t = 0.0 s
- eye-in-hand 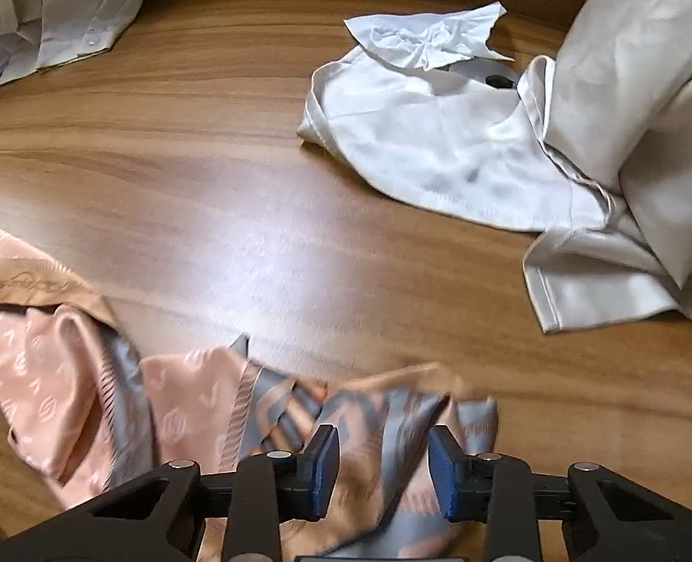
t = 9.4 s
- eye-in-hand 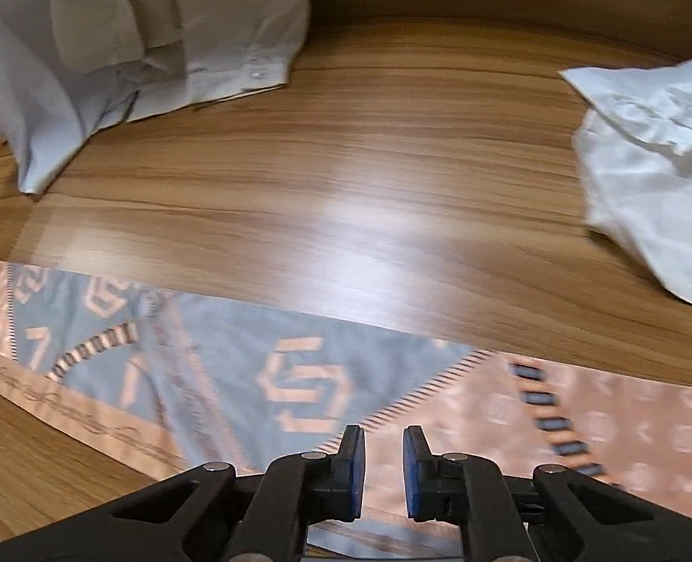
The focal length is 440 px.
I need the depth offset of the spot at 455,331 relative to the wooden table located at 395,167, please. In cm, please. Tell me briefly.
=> Just about -6.7 centimeters.
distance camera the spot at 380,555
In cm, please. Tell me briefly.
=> It's 19.8 centimeters away.
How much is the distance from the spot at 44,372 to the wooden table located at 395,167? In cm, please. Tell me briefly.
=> Looks like 32.5 centimeters.
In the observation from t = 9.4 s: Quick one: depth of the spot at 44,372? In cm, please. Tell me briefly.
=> 30.5 centimeters from the camera.
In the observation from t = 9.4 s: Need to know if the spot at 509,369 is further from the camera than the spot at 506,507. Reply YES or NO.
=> YES.
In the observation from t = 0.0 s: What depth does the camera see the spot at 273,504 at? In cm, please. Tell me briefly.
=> About 7.1 centimeters from the camera.
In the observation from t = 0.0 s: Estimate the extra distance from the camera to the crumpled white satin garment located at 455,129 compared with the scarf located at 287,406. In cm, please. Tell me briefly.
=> Approximately 9.5 centimeters.
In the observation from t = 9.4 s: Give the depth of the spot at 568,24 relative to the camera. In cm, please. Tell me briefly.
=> It's roughly 36.3 centimeters from the lens.
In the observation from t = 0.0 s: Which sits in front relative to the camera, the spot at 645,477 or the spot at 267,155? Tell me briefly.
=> The spot at 645,477 sits closer.
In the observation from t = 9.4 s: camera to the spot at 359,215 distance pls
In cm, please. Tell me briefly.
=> It's roughly 30.2 centimeters from the lens.
